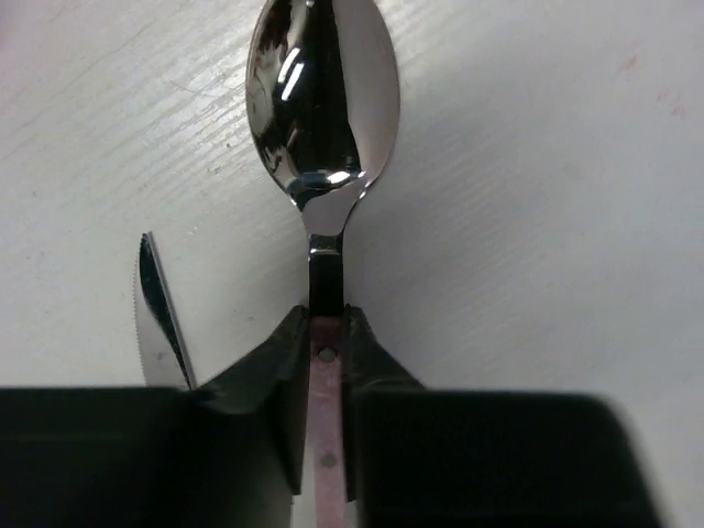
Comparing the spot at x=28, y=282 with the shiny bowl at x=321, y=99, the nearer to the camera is the shiny bowl at x=321, y=99.
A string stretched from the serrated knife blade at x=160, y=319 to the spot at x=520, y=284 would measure 13 cm.
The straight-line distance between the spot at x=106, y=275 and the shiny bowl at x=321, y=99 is 9 cm.
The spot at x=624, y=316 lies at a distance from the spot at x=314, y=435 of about 12 cm.
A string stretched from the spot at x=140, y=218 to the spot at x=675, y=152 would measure 17 cm.
